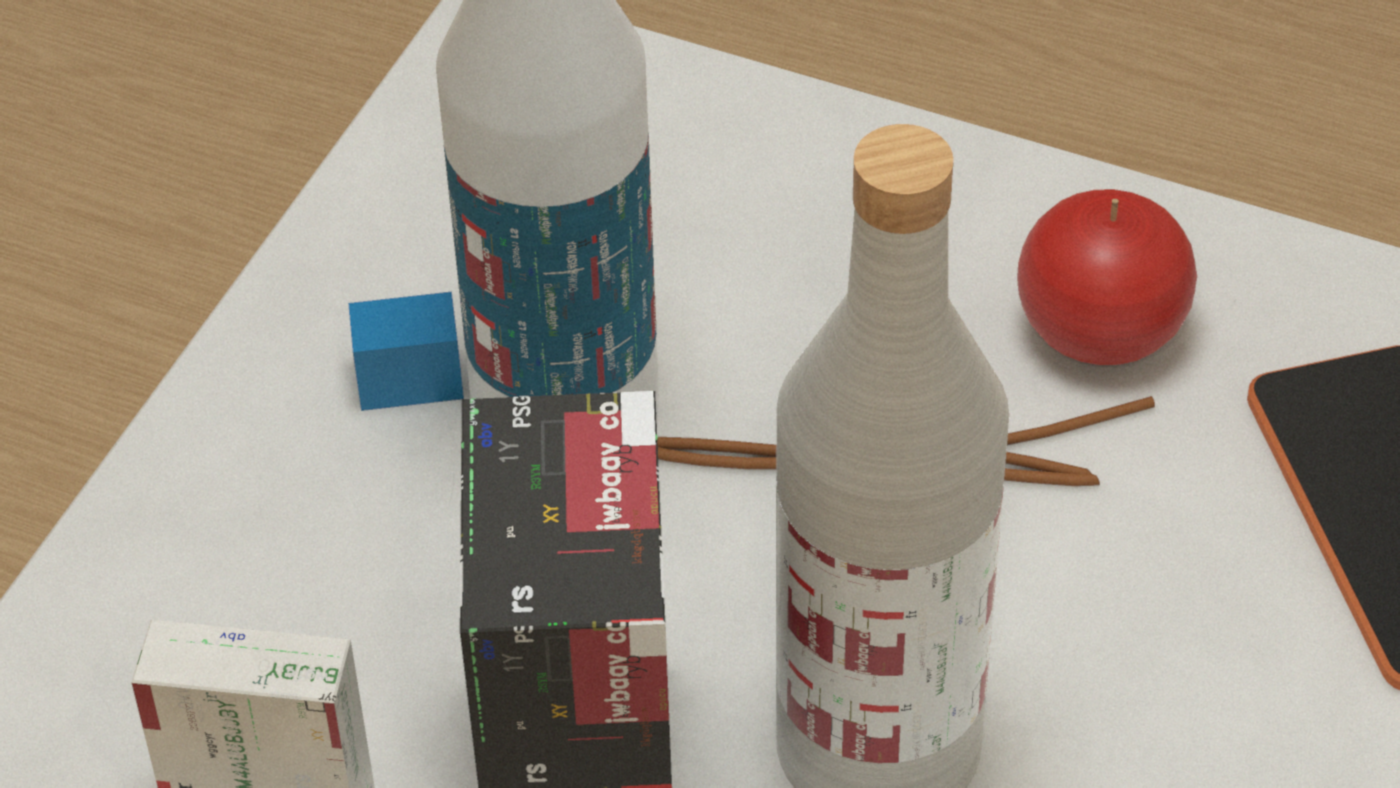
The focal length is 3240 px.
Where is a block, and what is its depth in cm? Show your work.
Location: (406, 351)
Opposite edges: (399, 297), (411, 404)
Span in pixels = √((411 − 399)² + (404 − 297)²) = 108 px
Real span ≈ 4.4 cm
Depth = focal length × real span / span in pixels = 3240 × 4.4 / 108 = 132.0 cm
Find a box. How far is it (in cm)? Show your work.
Location: (564, 591)
Opposite edges: (460, 597), (663, 589)
Span in pixels = √((663 − 460)² + (597 − 589)²) = 203 px
Real span ≈ 6.6 cm
Depth = focal length × real span / span in pixels = 3240 × 6.6 / 203 = 105.3 cm
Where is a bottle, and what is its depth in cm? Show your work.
Location: (888, 501)
Opposite edges: (777, 454), (1005, 458)
Span in pixels = √((1005 − 777)² + (458 − 454)²) = 228 px
Real span ≈ 7.4 cm
Depth = focal length × real span / span in pixels = 3240 × 7.4 / 228 = 105.2 cm
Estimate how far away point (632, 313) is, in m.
1.24
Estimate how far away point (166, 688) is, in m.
1.10
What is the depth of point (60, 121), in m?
2.34
